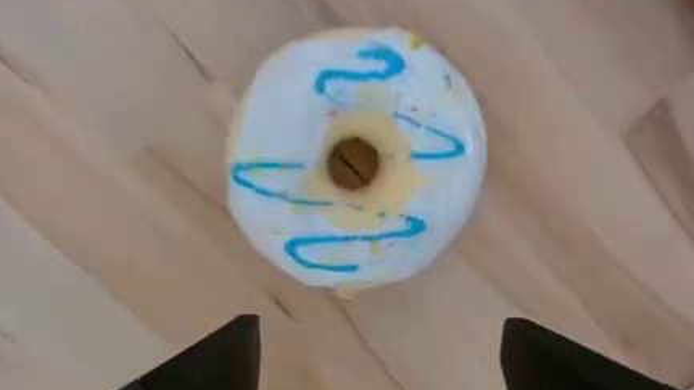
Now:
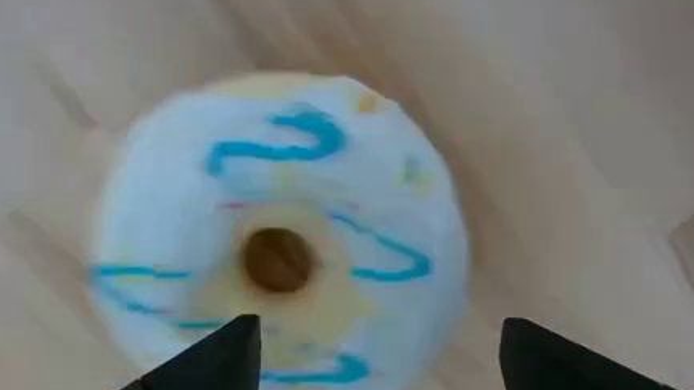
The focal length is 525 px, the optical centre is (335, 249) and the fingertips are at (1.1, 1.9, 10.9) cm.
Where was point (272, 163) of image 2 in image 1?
[358, 83]
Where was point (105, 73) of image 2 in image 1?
[220, 39]
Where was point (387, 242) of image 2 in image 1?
[436, 131]
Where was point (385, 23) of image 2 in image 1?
out of view
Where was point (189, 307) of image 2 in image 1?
[301, 189]
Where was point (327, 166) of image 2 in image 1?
[395, 83]
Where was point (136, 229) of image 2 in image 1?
[266, 135]
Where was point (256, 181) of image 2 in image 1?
[347, 96]
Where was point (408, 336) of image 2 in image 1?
[451, 199]
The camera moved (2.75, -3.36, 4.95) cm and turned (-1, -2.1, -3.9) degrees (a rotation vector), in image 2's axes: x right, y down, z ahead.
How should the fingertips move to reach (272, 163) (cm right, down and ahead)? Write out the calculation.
In image 1: (358, 83)
Lens distortion: small
With the camera's turn undone = (358, 83) rotated by (1, 2.1, 3.9) degrees = (389, 75)
Disparity in x = 389 - 272 = 117 px
Pixels from centre = 389 - 335 = 54 px
Depth = (focal length × move right - pixels from centre × move ahead) / disparity = (525 × 2.75 - 54 × 4.95) / 117 = (1443.75 - 267.3) / 117 = 1176.45 / 117 = 10.1 cm
Right of the camera = (x - centre x) × depth / focal length = (272 - 335) × 10.1 / 525 = -1.2 cm
Down from the camera = (y - centre y) × depth / focal length = (163 - 249) × 10.1 / 525 = -1.7 cm
From the fingertips = (right, down, depth) - fingertips = (-1.2, -1.7, 10.1) - (1.1, 1.9, 10.9) = (-2.3, -3.6, -0.8) cm
Would the fingertips close on that exact spot? no
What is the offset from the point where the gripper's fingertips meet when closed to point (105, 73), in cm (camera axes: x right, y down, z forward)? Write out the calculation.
In image 1: (220, 39)
Lens distortion: small
With the camera's turn undone = (220, 39) rotated by (1, 2.1, 3.9) degrees = (254, 23)
Disparity in x = 254 - 105 = 149 px
Pixels from centre = 254 - 335 = -81 px
Depth = (focal length × move right - pixels from centre × move ahead) / disparity = (525 × 2.75 - (-81) × 4.95) / 149 = (1443.75 - (-400.95)) / 149 = 1844.7 / 149 = 12.4 cm
Right of the camera = (x - centre x) × depth / focal length = (105 - 335) × 12.4 / 525 = -5.4 cm
Down from the camera = (y - centre y) × depth / focal length = (73 - 249) × 12.4 / 525 = -4.2 cm
From the fingertips = (right, down, depth) - fingertips = (-5.4, -4.2, 12.4) - (1.1, 1.9, 10.9) = (-6.5, -6.1, 1.5) cm
Would the fingertips close on that exact spot? no
